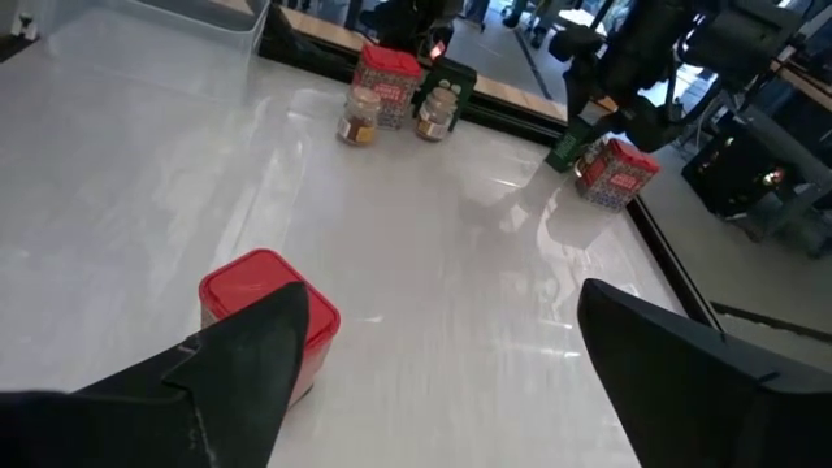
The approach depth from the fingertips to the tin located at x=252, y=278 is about 101 mm.
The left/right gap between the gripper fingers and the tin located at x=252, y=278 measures 95 mm to the left.
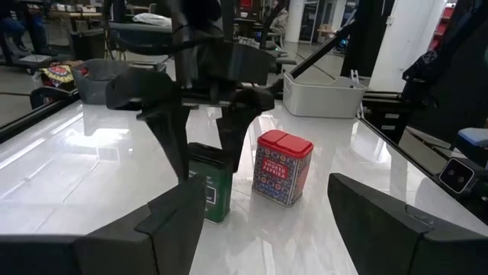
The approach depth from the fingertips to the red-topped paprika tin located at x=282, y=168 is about 184 mm.
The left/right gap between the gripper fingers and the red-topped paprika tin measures 35 mm to the right.
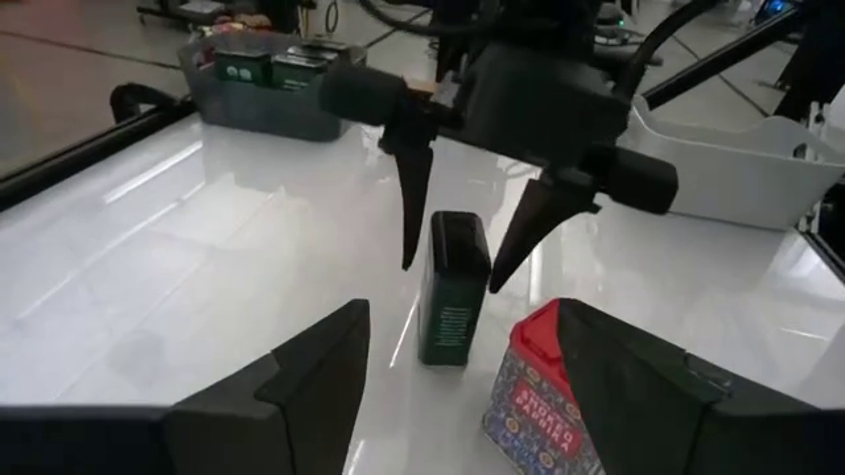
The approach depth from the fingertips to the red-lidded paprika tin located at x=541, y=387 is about 60 mm.
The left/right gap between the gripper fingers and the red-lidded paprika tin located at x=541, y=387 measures 41 mm to the right.
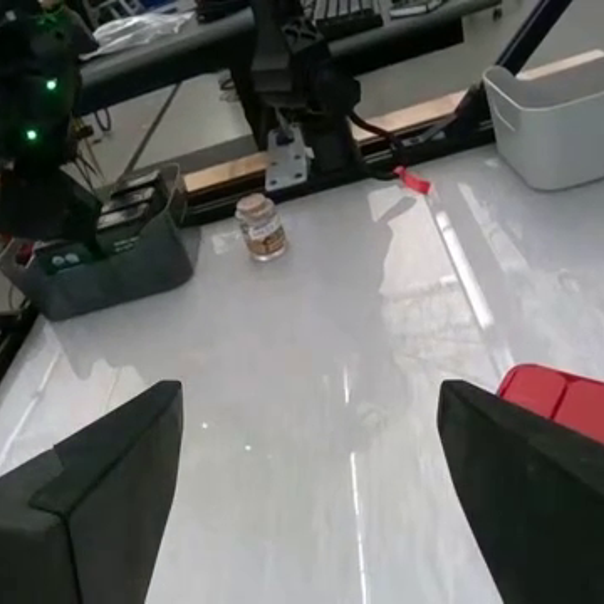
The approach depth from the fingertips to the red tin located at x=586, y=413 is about 97 mm.
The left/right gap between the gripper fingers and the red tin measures 122 mm to the right.
